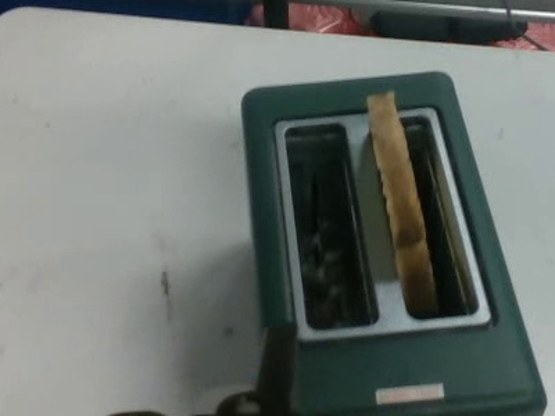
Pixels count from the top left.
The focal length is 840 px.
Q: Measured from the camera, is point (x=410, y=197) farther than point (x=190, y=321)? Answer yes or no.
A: no
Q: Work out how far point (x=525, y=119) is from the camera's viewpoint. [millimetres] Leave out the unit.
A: 681
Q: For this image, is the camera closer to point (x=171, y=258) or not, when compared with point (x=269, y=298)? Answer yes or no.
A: no
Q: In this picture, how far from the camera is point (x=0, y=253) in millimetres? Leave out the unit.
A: 629
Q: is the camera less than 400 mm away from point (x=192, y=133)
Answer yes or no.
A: no
